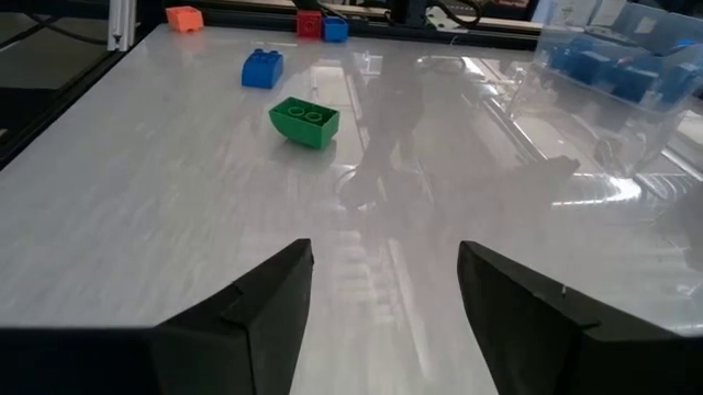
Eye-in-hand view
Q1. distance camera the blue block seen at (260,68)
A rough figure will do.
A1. around 35 cm

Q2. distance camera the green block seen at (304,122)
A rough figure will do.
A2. around 27 cm

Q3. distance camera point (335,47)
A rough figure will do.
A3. around 48 cm

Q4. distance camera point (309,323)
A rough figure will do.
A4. around 18 cm

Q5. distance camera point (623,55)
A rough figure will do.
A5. around 43 cm

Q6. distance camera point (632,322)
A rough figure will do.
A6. around 6 cm

